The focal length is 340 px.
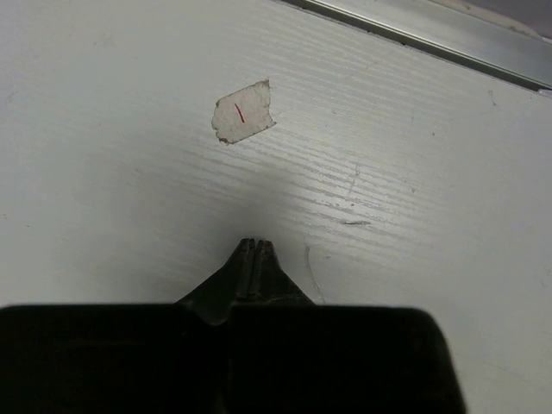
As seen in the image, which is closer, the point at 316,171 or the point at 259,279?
the point at 259,279

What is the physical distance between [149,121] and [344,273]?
110mm

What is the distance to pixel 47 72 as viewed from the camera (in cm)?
14.7

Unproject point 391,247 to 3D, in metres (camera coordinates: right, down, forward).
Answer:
(0.055, 0.016, 0.151)

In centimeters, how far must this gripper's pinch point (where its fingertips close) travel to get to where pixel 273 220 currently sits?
1.4

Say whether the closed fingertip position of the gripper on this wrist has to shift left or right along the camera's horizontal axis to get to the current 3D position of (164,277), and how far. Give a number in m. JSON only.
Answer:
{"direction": "left", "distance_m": 0.042}

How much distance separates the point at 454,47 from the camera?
0.526 feet

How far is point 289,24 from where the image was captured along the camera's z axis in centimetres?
14.7

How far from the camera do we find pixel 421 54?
0.486 ft

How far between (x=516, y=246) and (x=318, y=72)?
0.118 meters

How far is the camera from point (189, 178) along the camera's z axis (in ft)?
0.490

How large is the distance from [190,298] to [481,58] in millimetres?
172

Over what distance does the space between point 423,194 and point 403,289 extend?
0.143ft

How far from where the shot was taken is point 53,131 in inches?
5.84

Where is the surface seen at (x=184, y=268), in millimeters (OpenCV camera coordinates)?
(-38, 26, 151)

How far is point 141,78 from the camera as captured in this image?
148mm

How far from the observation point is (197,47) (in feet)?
0.483

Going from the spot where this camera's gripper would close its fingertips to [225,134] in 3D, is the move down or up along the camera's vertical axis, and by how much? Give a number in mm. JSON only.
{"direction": "up", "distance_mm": 50}

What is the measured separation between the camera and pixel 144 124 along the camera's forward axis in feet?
0.487

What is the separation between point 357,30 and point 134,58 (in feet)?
0.324

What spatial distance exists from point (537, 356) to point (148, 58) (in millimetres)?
221

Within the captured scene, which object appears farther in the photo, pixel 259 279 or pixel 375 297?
pixel 375 297

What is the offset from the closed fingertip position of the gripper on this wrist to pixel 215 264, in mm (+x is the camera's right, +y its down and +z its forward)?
(-19, 7, 2)

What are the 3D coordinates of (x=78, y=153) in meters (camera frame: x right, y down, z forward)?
(-0.084, -0.025, 0.149)

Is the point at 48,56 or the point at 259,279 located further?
the point at 48,56
